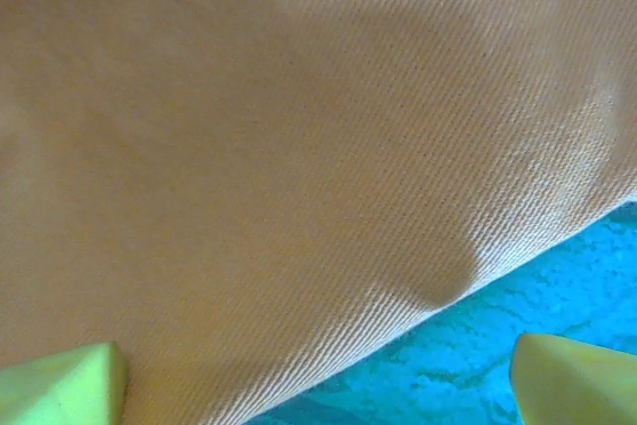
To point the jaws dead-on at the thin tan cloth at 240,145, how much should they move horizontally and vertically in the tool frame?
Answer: 0.7 in left / 1.4 in up.
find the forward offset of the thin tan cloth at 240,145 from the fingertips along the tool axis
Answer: About 1.3 in.
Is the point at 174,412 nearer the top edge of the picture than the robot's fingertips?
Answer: No.
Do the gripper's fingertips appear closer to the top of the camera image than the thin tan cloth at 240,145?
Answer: No.
